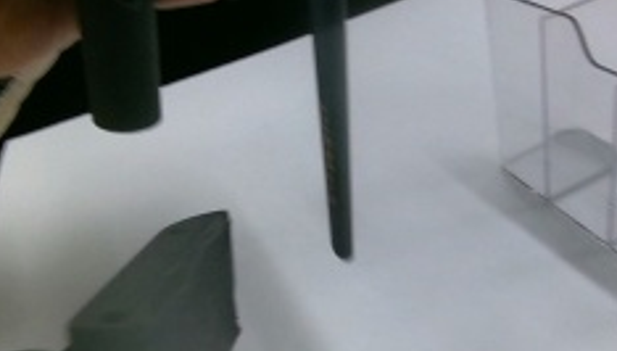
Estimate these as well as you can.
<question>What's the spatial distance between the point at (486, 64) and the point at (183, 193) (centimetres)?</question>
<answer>22.7 centimetres.</answer>
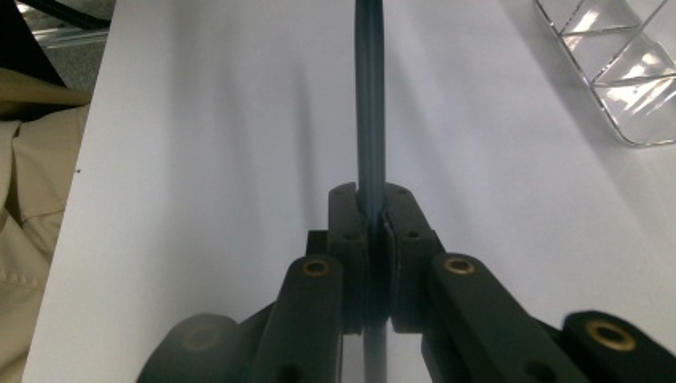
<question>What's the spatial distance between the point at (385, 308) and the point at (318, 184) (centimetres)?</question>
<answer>9.3 centimetres.</answer>
